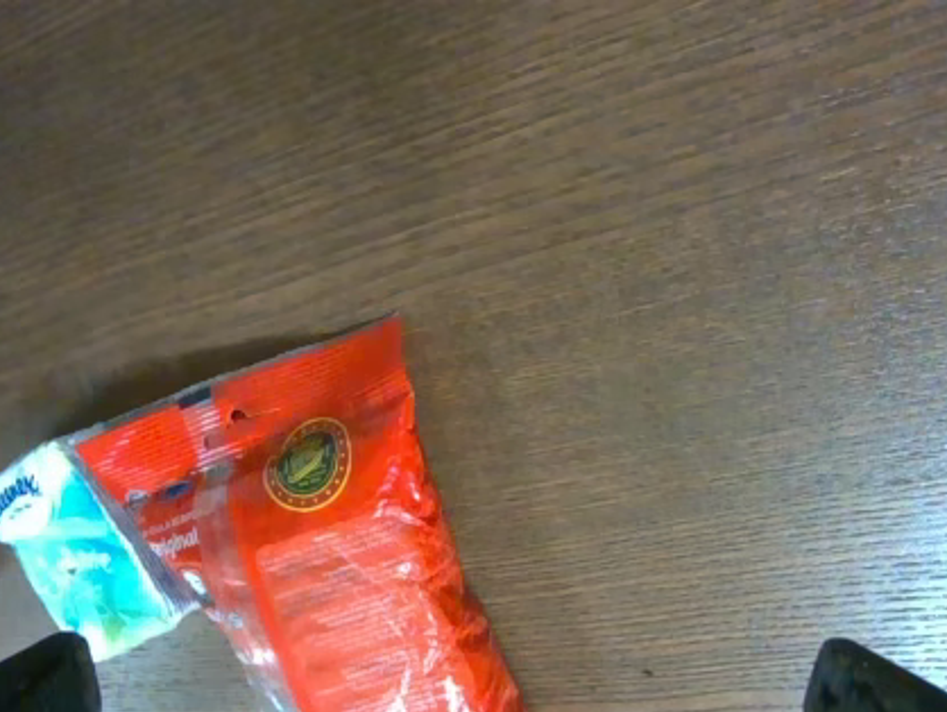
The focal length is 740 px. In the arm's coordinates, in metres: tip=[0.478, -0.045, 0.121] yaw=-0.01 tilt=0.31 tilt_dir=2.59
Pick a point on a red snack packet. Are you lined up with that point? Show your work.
Red snack packet: at (266, 475)
Going straight down, the gripper lands at: (569, 412)
Gap right in the image: about -0.085 m
Gap up in the image: about -0.018 m
Image right, in the arm's axes = (cos(yaw), sin(yaw)) = (cos(-0.01), sin(-0.01)) = (1.000, -0.010)
Image up, in the arm's axes = (-sin(yaw), cos(yaw)) = (0.010, 1.000)
Move = gap right * image right + gap up * image up = -0.085 * (1.000, -0.010) + (-0.018) * (0.010, 1.000) = (-0.085, -0.017) m
New position = tip + move = (0.478, -0.045) + (-0.085, -0.017) = (0.393, -0.062) m
Length of the move = sqrt((-0.085)^2 + (-0.017)^2) = 0.087 m
Lined up (within 0.02 m)? 0.087 >= 0.02, so no
